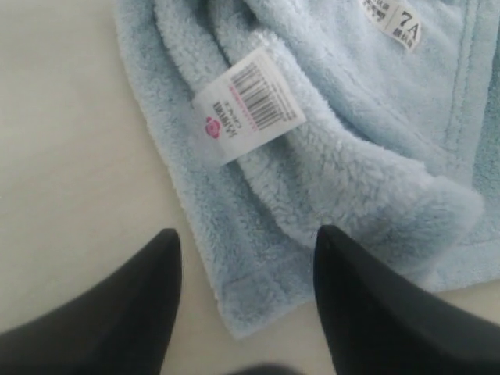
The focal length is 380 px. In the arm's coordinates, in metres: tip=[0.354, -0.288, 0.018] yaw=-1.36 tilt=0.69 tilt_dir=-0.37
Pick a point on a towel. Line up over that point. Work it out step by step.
Towel: pixel (380, 164)
Spot straight below the gripper: (224, 269)
Error right in the image ≈ 0.038 m
Error up in the image ≈ 0.034 m
Image right, in the arm's axes = (cos(yaw), sin(yaw)) = (cos(-1.36), sin(-1.36)) = (0.209, -0.978)
Image up, in the arm's axes = (-sin(yaw), cos(yaw)) = (0.978, 0.209)
Move = error right · image right + error up · image up = 0.038 · (0.209, -0.978) + 0.034 · (0.978, 0.209) = (0.041, -0.030) m
New position = tip + move = (0.354, -0.288) + (0.041, -0.030) = (0.395, -0.318) m
Distance to move = √(0.041² + (-0.030)²) = 0.051 m
Lined up before the move (within 0.02 m)? 0.051 ≥ 0.02, so no
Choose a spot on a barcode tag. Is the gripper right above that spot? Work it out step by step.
Barcode tag: pixel (240, 113)
Spot straight below the gripper: (224, 269)
Error right in the image ≈ 0.002 m
Error up in the image ≈ 0.058 m
Image right, in the arm's axes = (cos(yaw), sin(yaw)) = (cos(-1.36), sin(-1.36)) = (0.209, -0.978)
Image up, in the arm's axes = (-sin(yaw), cos(yaw)) = (0.978, 0.209)
Move = error right · image right + error up · image up = 0.002 · (0.209, -0.978) + 0.058 · (0.978, 0.209) = (0.057, 0.010) m
New position = tip + move = (0.354, -0.288) + (0.057, 0.010) = (0.411, -0.278) m
Distance to move = √(0.057² + 0.010²) = 0.058 m
Lined up (within 0.02 m)? 0.058 ≥ 0.02, so no
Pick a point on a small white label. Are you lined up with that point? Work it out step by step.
Small white label: pixel (398, 21)
Spot straight below the gripper: (224, 269)
Error right in the image ≈ 0.095 m
Error up in the image ≈ 0.125 m
Image right, in the arm's axes = (cos(yaw), sin(yaw)) = (cos(-1.36), sin(-1.36)) = (0.209, -0.978)
Image up, in the arm's axes = (-sin(yaw), cos(yaw)) = (0.978, 0.209)
Move = error right · image right + error up · image up = 0.095 · (0.209, -0.978) + 0.125 · (0.978, 0.209) = (0.142, -0.067) m
New position = tip + move = (0.354, -0.288) + (0.142, -0.067) = (0.496, -0.355) m
Distance to move = √(0.142² + (-0.067)²) = 0.157 m
Lined up (within 0.02 m)? 0.157 ≥ 0.02, so no
